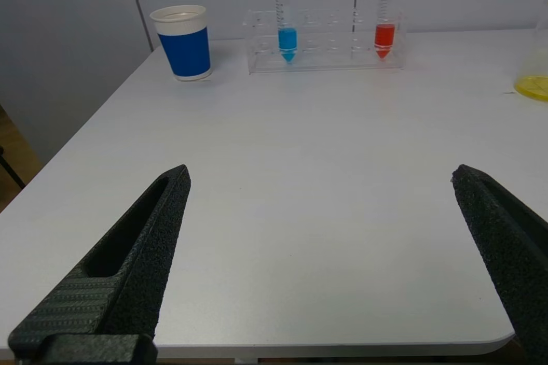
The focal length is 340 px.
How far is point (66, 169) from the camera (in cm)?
36.2
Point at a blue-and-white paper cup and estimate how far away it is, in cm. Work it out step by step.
Location: (179, 19)
Opposite edges: (162, 45), (207, 41)
Size in the image = √((207 - 162)² + (45 - 41)²) = 45 px
Real size ≈ 6.5 cm
Distance from the camera = focal length · real size / size in the image = 340 · 6.5 / 45 = 49.1 cm
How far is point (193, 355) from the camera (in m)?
0.22
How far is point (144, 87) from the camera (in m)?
0.52
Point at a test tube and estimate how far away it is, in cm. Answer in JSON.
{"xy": [287, 35], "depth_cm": 50.7}
